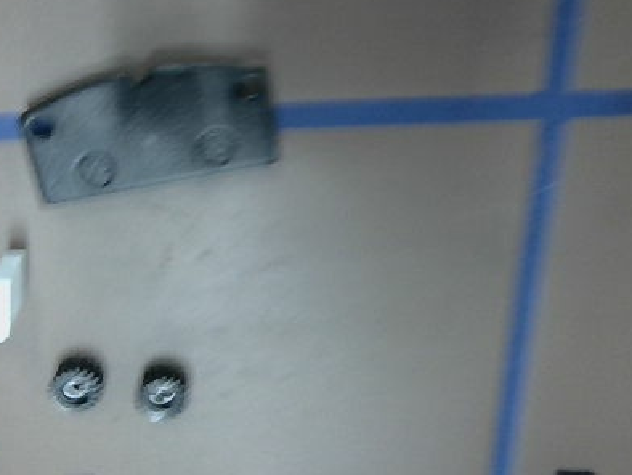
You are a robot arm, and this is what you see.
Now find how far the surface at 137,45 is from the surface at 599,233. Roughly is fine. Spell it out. Twenty centimetres
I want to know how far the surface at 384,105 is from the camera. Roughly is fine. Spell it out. Twenty-nine centimetres
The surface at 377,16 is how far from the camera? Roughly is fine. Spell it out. Twenty-seven centimetres
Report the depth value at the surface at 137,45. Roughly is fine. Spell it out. Twenty-seven centimetres
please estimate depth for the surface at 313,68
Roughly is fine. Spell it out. Twenty-eight centimetres
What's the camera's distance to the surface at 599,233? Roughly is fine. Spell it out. Thirty-two centimetres
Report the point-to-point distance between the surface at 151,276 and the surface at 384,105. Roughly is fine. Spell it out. Twelve centimetres
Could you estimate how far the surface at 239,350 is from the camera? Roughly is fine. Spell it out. Thirty-three centimetres
